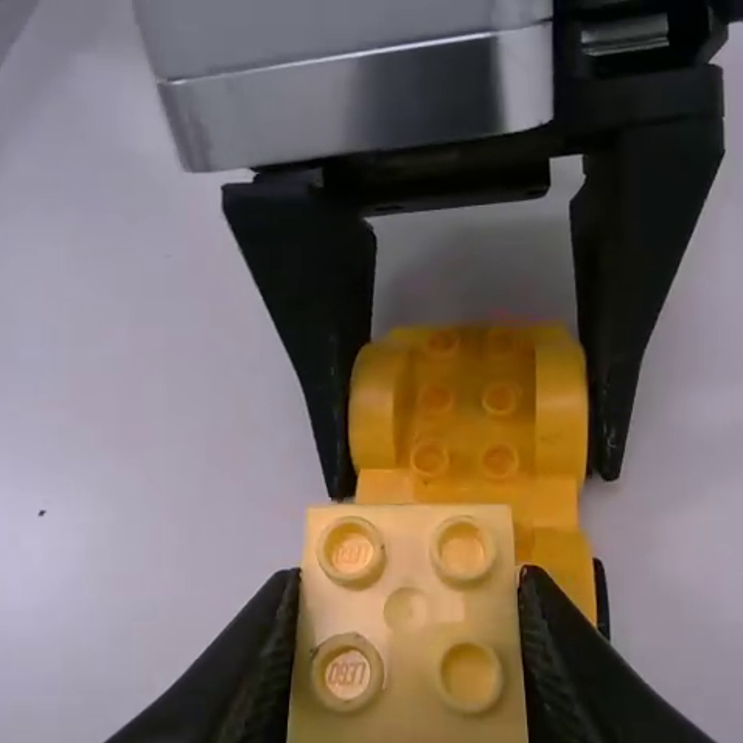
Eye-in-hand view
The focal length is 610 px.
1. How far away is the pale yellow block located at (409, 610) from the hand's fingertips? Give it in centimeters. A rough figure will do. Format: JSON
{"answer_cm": 1}
